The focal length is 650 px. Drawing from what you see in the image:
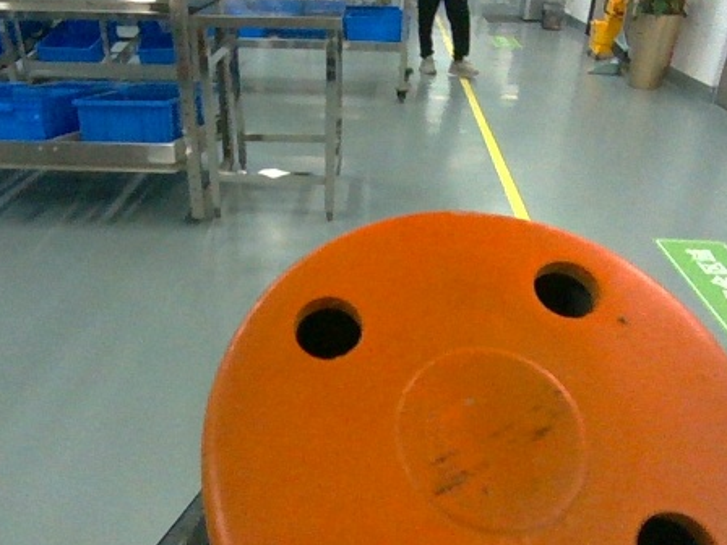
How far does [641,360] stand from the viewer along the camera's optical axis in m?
0.08

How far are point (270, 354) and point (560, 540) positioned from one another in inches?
1.59

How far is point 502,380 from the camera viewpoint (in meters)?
0.08

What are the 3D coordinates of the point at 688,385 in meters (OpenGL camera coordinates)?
(0.040, -0.014, -0.080)

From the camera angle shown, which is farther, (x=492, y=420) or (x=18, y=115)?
(x=18, y=115)

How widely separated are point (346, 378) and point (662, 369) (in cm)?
3.9

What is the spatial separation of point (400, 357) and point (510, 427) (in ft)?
0.05

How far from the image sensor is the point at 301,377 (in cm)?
8.1

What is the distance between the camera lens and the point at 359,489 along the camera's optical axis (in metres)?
0.07

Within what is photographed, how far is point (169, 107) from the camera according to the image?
2.31m

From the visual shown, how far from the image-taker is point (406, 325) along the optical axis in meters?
0.09

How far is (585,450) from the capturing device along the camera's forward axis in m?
0.08

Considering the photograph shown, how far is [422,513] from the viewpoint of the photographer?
0.239 feet

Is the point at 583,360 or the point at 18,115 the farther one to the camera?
the point at 18,115

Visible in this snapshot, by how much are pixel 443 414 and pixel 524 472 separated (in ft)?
0.04

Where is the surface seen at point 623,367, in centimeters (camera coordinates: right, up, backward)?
(3.2, -1.2, -8.2)

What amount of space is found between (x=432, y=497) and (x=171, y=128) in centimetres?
243.6

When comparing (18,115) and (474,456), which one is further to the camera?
(18,115)

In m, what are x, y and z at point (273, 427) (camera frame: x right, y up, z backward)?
(-0.011, -0.019, -0.078)

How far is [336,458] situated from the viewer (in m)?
0.08
